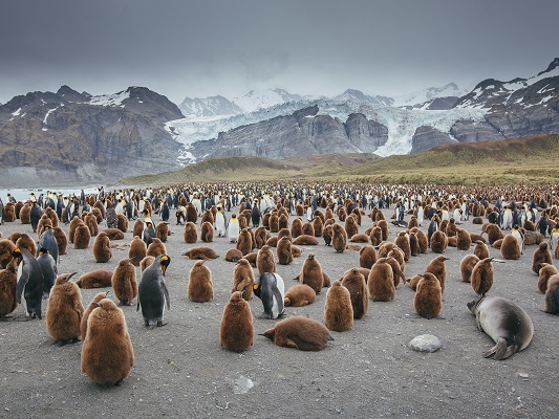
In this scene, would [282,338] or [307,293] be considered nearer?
[282,338]

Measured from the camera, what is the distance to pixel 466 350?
5.40m

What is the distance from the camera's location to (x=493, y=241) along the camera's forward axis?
568 inches

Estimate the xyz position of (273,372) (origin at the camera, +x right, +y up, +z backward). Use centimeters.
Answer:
(-7, -187, -472)

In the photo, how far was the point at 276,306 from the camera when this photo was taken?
651cm

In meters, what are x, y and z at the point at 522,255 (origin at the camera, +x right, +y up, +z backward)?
(7.22, -1.36, -12.37)

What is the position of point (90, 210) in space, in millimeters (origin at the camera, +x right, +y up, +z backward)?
(-9808, -30, -21189)

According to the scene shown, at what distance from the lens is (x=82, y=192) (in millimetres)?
31106

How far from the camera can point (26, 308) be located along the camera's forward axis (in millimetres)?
6088

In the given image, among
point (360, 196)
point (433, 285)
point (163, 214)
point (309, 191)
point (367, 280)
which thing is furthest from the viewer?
point (309, 191)

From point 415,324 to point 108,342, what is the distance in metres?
4.53

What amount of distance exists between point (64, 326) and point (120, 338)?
4.88 feet

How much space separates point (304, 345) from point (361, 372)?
0.86 m

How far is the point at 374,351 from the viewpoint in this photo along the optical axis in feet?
17.7

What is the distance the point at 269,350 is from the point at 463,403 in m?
2.29

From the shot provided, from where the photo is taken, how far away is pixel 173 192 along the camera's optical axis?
4096 cm

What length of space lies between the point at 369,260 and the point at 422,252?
3536mm

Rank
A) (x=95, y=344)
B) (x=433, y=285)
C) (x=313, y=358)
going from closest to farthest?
(x=95, y=344) < (x=313, y=358) < (x=433, y=285)

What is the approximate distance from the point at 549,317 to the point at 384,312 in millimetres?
2562

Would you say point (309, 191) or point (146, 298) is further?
point (309, 191)

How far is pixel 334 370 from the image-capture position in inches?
190

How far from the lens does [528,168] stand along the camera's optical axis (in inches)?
2741

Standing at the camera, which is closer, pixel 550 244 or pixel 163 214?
pixel 550 244
